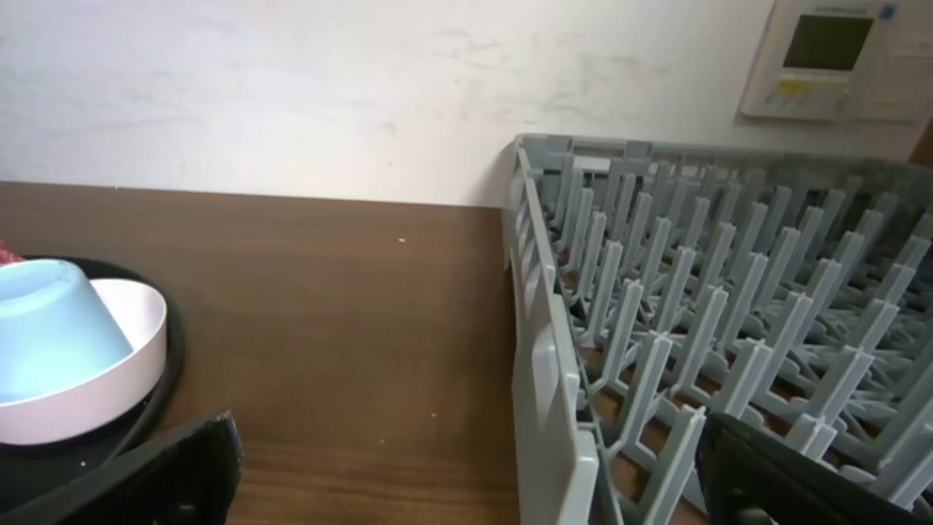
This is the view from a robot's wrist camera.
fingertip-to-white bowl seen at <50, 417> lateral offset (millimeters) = left: 229
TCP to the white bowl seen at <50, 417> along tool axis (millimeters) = 127
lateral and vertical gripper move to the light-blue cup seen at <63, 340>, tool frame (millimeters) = left: 226, then down: 80
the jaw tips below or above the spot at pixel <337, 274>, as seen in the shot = below
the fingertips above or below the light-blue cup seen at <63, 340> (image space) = below
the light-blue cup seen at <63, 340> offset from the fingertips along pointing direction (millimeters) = 149
